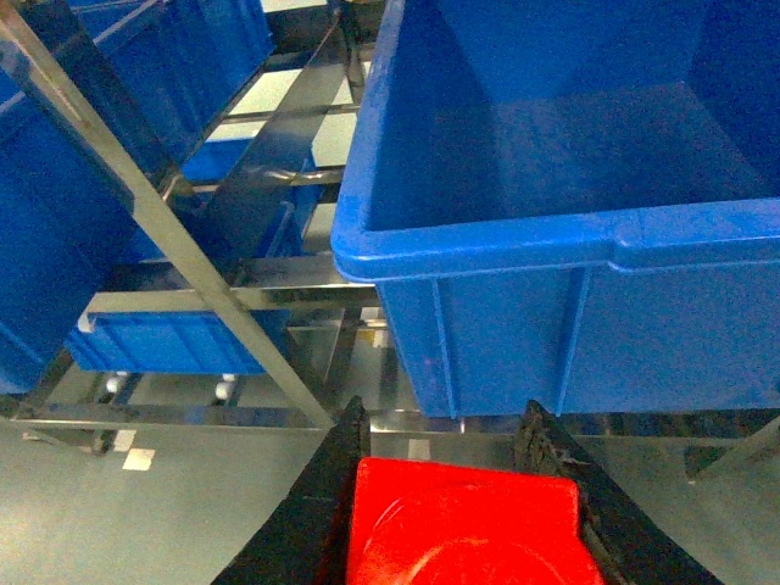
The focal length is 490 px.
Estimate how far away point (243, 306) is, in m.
0.50
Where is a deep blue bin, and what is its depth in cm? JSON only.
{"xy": [562, 255], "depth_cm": 19.4}
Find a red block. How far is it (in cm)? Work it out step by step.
Pixel: (432, 523)
Edge pixels: (352, 521), (578, 521)
Apparent size = 578 - 352 = 226 px
Physical size ~ 3.0 cm
Depth = focal length * physical size / apparent size = 490 * 3.0 / 226 = 6.5 cm
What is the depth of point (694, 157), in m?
0.50
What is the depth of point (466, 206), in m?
0.50
